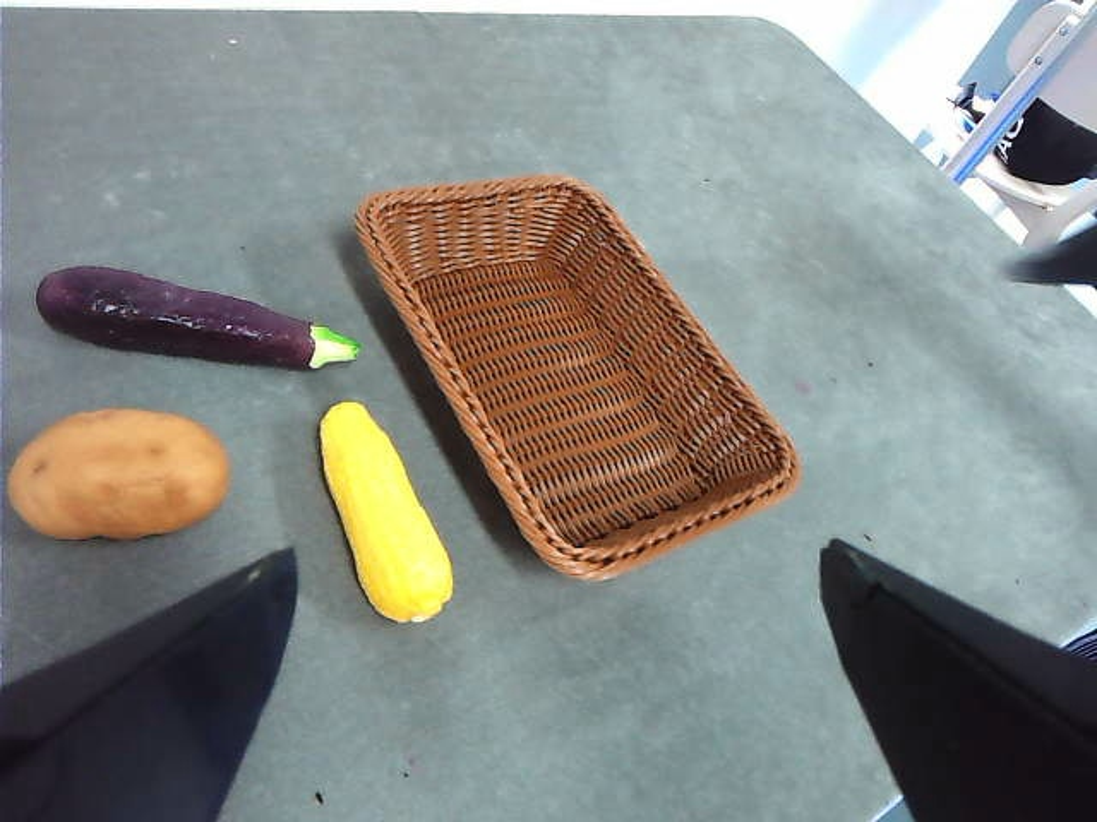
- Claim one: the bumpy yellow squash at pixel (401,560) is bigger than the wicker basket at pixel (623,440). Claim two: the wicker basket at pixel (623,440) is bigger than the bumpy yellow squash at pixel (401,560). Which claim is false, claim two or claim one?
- claim one
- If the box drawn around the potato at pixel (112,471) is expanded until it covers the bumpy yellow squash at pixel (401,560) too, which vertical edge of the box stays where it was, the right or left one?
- left
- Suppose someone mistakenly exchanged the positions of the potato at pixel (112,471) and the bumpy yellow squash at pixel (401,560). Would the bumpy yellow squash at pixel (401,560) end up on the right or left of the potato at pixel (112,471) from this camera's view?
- left
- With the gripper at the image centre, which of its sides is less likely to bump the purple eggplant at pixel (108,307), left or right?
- right
